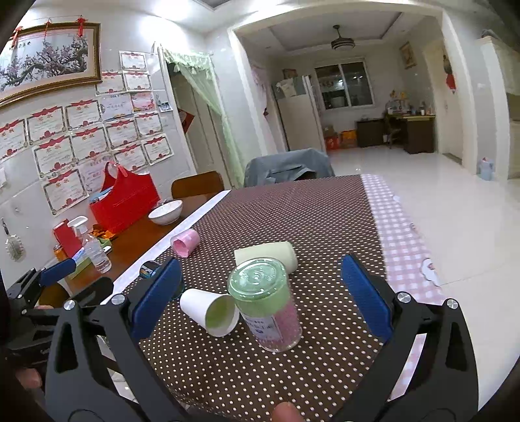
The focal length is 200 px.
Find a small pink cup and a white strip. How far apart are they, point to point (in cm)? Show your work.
Small pink cup: at (187, 241), depth ≈ 50.8 cm
White strip: at (130, 274), depth ≈ 47.9 cm
Difference across the image ≈ 22.1 cm
Depth difference = 50.8 − 47.9 = 2.9 cm
Distance = √(difference across the image² + depth difference²) = √(22.1² + 2.9²) = 22.3 cm
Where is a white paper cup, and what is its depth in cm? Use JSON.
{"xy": [221, 318], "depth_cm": 28.8}
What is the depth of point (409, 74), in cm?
264.2
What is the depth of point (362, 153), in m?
3.570
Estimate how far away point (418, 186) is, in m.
1.808
